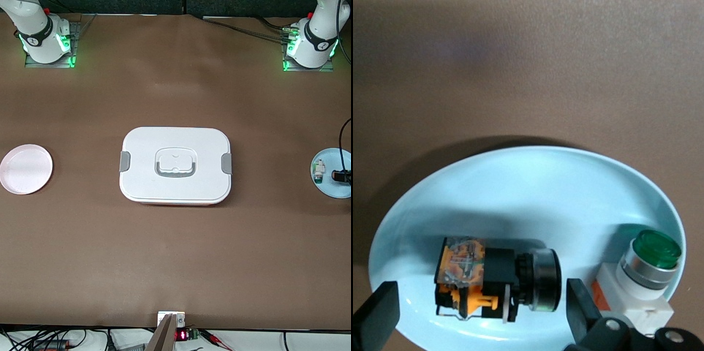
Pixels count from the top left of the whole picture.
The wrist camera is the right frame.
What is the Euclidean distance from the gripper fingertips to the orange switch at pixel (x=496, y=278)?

0.020 m

